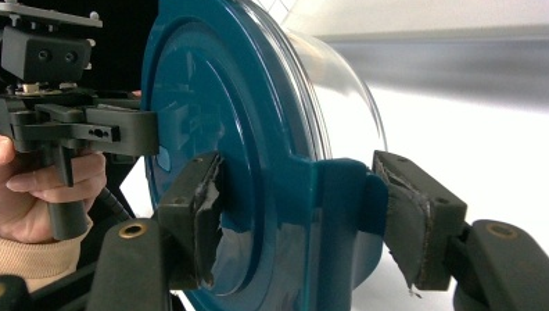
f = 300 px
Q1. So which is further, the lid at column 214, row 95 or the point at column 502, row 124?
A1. the point at column 502, row 124

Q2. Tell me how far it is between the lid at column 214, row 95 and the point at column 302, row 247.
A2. 5.6 centimetres

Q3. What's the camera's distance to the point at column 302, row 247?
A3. 7.1 centimetres

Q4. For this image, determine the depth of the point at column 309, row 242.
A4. 6.9 centimetres

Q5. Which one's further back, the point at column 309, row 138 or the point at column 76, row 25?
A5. the point at column 76, row 25

